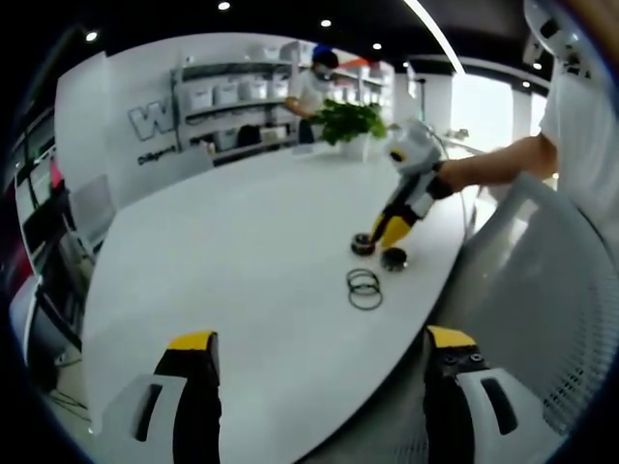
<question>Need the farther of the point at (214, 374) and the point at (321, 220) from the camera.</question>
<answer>The point at (321, 220).</answer>
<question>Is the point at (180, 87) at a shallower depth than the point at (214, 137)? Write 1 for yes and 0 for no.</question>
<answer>1</answer>
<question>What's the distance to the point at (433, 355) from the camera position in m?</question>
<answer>About 0.07m.</answer>
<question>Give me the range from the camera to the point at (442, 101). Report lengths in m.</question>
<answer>About 3.48m.</answer>
